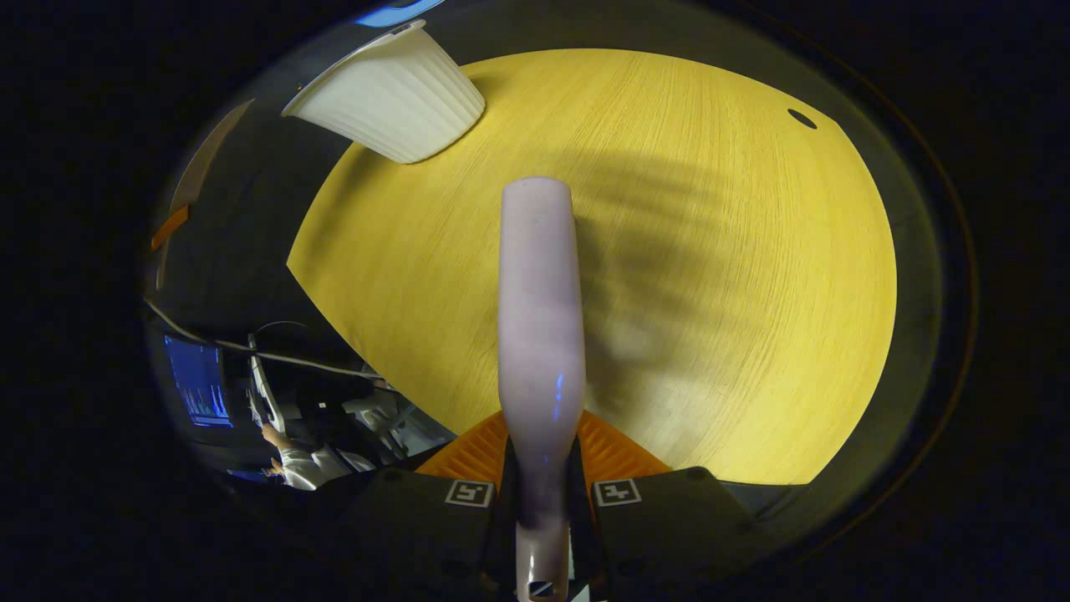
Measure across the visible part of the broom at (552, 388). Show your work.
Physical span ≈ 3.3 cm
Edges: (499, 390), (584, 388)
Span in the image = sqrt((584 - 499)^2 + (390 - 388)^2) = 85 px
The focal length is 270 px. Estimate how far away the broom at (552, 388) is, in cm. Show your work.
Depth = focal length * physical span / span in the image = 270 * 3.3 / 85 = 10.5 cm
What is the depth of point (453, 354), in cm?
23.5
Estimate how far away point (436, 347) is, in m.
0.242
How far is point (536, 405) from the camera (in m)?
0.094
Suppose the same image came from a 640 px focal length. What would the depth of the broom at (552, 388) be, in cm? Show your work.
Depth = focal length * physical span / span in the image = 640 * 3.3 / 85 = 24.8 cm
